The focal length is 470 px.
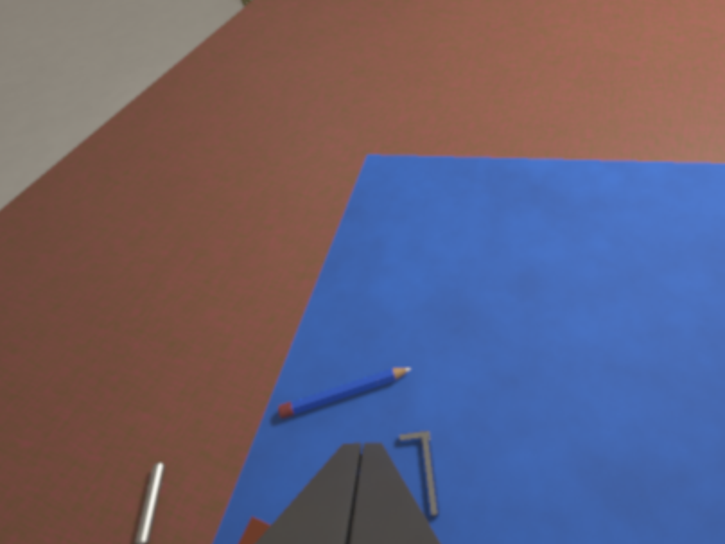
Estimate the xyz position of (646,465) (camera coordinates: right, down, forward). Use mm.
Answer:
(154, 104, 247)

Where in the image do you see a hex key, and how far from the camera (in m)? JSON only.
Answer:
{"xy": [428, 467], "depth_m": 0.266}

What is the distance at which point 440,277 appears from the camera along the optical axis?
351 mm

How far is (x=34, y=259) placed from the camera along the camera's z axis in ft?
1.502

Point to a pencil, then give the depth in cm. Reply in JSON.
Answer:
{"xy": [340, 392], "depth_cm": 30.2}

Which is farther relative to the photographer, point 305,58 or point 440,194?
point 305,58

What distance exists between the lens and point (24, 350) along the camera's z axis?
1.278 ft

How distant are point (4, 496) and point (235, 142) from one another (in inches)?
14.03

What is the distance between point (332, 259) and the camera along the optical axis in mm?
383

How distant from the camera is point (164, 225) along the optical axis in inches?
17.82

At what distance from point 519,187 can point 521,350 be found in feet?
0.513

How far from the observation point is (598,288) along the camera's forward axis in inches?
12.49

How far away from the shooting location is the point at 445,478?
0.266m

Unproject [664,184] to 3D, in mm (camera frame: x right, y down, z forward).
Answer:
(247, -72, 362)

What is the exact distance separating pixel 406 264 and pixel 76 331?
0.267 meters

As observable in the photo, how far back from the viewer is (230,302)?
0.378 m

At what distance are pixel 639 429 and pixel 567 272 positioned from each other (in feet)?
0.376
